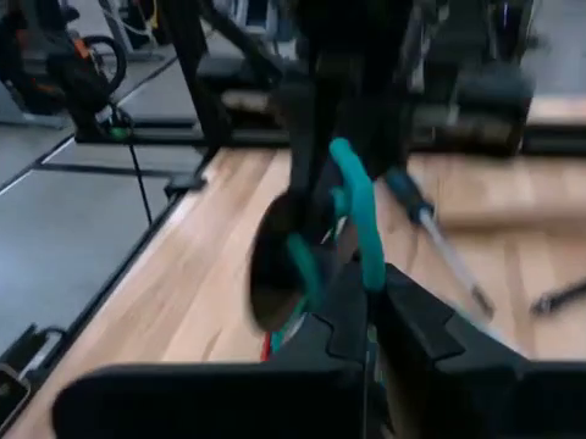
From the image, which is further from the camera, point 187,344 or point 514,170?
point 514,170

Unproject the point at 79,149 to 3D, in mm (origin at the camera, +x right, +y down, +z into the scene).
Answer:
(-1278, -424, 2492)

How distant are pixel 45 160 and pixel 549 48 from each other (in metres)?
3.38

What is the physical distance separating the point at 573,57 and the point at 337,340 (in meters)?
3.22

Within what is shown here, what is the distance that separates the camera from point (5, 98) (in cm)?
284.4

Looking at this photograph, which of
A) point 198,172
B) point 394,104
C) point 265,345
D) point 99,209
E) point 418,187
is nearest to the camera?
point 394,104

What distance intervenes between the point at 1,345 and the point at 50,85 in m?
1.16

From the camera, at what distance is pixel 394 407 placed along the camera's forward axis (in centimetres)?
7.9

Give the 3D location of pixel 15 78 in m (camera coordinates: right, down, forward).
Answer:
(-1.887, -0.963, 2.849)

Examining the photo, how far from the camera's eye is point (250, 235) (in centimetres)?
48.0

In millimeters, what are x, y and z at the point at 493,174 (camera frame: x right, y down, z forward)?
(261, -58, 493)

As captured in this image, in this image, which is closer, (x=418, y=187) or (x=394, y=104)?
(x=394, y=104)

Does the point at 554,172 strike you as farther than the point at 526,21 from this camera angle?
No

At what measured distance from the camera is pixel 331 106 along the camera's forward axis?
0.695 feet

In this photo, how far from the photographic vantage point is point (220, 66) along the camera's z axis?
8.97 inches

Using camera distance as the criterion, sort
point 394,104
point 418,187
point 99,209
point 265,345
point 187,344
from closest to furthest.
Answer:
point 394,104
point 265,345
point 187,344
point 418,187
point 99,209

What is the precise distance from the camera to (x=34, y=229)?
1915mm

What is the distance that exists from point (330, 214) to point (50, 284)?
1725 mm

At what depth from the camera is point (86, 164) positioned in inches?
91.58

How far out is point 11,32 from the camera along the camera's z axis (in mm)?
2702

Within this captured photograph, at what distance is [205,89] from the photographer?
0.25m

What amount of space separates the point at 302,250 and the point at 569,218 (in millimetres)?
345

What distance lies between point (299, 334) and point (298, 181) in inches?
5.37
